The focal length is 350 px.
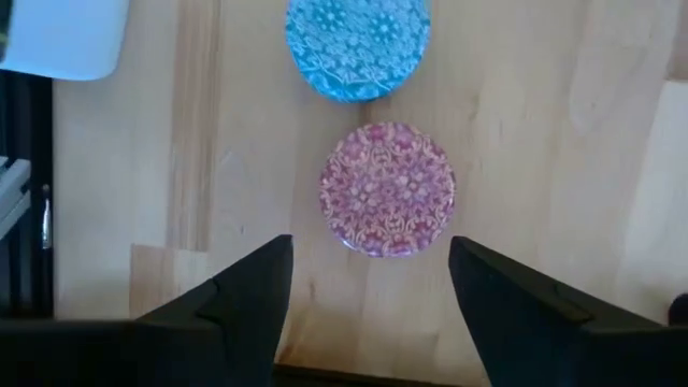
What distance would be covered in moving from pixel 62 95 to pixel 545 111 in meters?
0.263

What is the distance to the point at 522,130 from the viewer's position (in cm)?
18.5

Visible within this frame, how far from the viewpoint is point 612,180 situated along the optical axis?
187 mm

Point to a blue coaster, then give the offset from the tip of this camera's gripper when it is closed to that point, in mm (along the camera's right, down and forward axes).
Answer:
[357, 43], offset (-5, -80, 34)

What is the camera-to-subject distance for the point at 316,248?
0.649ft

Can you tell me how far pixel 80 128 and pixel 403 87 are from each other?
0.181 m

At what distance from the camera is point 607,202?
0.188 metres

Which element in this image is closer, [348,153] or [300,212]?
[348,153]

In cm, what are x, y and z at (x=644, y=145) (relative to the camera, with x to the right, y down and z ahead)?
(16.0, -2.5, 18.4)

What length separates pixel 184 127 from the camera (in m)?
0.191

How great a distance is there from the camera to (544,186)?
0.188m

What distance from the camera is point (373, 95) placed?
149 mm

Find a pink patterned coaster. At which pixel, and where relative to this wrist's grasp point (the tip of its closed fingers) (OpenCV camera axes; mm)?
(388, 188), offset (9, -20, 42)

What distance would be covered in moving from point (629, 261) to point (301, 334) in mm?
190

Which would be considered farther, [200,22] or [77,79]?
[200,22]

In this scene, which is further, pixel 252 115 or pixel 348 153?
pixel 252 115

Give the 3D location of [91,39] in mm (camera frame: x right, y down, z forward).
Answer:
(-116, -70, 159)

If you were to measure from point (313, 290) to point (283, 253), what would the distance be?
4.62 inches

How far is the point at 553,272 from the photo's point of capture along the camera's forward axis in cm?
19.5
